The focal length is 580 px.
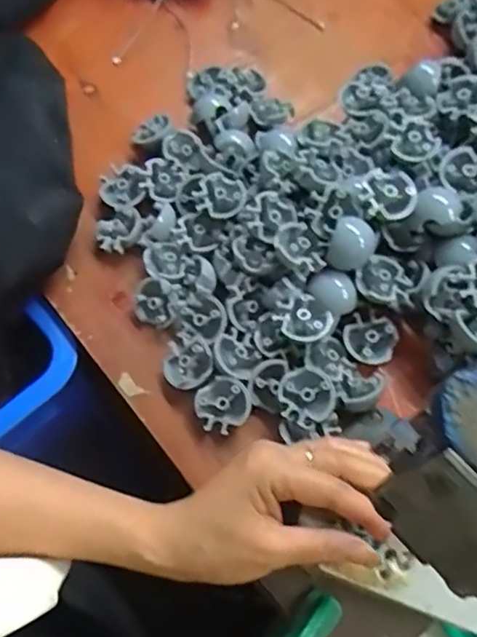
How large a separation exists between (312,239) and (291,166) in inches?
2.71

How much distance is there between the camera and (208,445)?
15.87 inches

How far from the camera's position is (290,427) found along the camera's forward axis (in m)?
0.39

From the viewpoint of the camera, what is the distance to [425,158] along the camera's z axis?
448 millimetres

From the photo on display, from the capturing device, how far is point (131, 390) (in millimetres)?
413

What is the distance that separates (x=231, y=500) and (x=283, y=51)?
0.44 meters

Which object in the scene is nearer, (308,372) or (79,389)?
(308,372)

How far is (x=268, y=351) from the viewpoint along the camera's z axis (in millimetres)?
407

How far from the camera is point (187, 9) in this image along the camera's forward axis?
58.1cm

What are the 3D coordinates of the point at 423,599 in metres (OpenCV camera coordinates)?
(0.101, 0.153, 0.316)

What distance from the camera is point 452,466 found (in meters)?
0.17

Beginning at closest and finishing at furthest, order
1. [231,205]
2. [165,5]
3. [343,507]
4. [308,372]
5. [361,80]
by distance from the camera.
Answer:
[343,507]
[308,372]
[231,205]
[361,80]
[165,5]

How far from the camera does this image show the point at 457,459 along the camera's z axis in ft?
0.55

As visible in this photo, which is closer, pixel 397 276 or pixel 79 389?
pixel 397 276

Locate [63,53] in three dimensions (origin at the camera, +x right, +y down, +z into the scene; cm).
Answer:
(-16.6, -25.1, 55.0)

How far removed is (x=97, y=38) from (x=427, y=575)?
1.757 ft

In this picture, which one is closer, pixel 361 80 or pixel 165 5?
pixel 361 80

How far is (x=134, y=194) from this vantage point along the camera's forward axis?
1.533 ft

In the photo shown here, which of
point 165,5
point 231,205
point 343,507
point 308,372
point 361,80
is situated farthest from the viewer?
point 165,5

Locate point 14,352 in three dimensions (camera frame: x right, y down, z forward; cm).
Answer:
(-23.1, 3.5, 58.6)

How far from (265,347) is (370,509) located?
140 millimetres

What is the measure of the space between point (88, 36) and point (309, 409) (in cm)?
42.8

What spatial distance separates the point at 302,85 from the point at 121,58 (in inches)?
6.90
